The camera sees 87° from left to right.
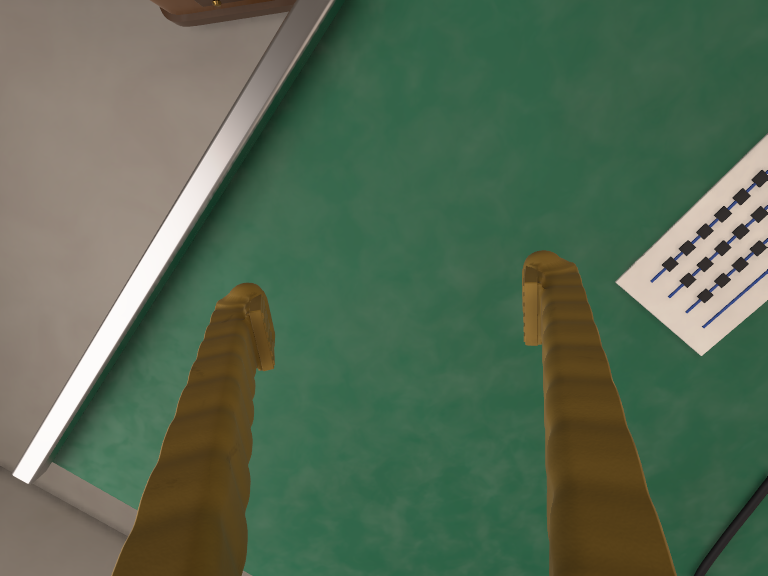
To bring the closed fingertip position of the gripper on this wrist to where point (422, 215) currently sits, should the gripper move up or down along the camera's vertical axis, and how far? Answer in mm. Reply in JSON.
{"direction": "up", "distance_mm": 88}

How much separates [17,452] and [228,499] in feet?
6.981

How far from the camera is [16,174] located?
1251mm

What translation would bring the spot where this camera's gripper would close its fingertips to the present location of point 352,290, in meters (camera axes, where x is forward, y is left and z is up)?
(0.250, 0.043, 0.004)

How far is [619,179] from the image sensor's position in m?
0.434

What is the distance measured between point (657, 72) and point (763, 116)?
120mm

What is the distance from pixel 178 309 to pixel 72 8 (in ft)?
3.805

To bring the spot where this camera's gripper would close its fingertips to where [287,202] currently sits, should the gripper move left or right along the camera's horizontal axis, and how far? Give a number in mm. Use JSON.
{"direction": "left", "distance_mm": 114}

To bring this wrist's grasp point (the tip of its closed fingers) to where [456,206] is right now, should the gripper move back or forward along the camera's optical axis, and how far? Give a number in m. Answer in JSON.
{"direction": "forward", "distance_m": 0.215}

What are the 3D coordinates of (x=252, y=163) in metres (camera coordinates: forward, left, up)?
(0.442, 0.143, 0.136)

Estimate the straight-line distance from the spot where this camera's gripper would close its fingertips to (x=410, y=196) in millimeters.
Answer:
240

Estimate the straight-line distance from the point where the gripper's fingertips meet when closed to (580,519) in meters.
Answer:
0.169

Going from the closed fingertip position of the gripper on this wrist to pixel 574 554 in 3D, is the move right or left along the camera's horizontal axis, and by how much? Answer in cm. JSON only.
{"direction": "right", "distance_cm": 2.5}

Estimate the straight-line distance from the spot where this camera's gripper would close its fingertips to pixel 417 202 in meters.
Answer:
0.240

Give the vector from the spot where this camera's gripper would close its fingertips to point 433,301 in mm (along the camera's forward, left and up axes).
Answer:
(250, -53, -9)

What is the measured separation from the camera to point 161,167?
1.229m

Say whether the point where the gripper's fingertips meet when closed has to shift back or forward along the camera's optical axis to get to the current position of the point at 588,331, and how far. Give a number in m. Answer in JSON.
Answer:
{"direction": "back", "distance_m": 0.097}

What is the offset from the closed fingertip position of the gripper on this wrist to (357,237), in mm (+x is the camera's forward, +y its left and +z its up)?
(230, 36, 65)

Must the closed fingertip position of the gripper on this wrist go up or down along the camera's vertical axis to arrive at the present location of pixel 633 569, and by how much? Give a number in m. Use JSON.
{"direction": "down", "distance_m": 0.036}

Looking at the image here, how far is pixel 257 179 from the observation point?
447mm
